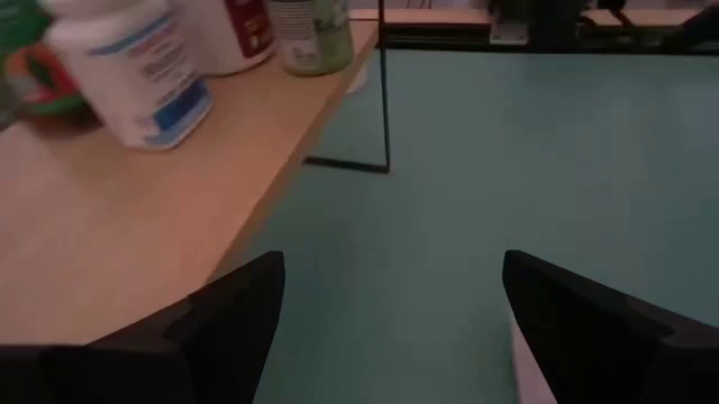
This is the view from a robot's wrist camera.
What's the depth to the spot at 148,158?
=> 0.185 m.
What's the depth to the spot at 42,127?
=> 0.217 m.
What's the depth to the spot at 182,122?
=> 0.193 m.
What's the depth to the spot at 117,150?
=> 0.194 m.
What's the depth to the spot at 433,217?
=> 0.324 m.
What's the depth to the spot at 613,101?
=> 0.403 m.
